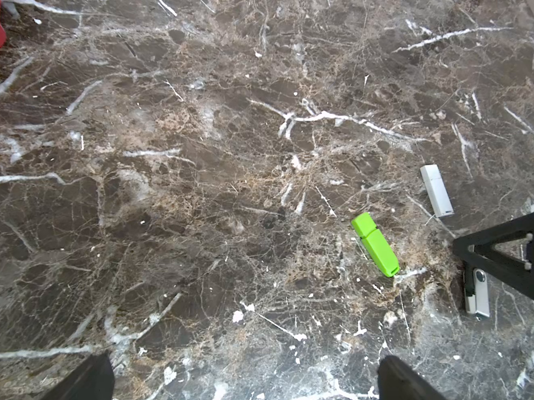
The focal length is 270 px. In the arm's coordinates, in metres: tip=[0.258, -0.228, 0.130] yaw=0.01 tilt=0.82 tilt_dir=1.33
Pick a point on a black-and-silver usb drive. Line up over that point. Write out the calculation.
Black-and-silver usb drive: at (478, 295)
Going straight down, the gripper lands at: (200, 337)
Error right in the image ≈ 0.276 m
Error up in the image ≈ 0.032 m
Image right, in the arm's axes = (cos(yaw), sin(yaw)) = (cos(0.01), sin(0.01)) = (1.000, 0.010)
Image up, in the arm's axes = (-sin(yaw), cos(yaw)) = (-0.010, 1.000)
Move = error right × image right + error up × image up = 0.276 × (1.000, 0.010) + 0.032 × (-0.010, 1.000) = (0.276, 0.035) m
Goal = tip + move = (0.258, -0.228) + (0.276, 0.035) = (0.534, -0.193) m
Length of the move = √(0.276² + 0.035²) = 0.278 m
Lined up already (within 0.02 m)? 0.278 ≥ 0.02, so no
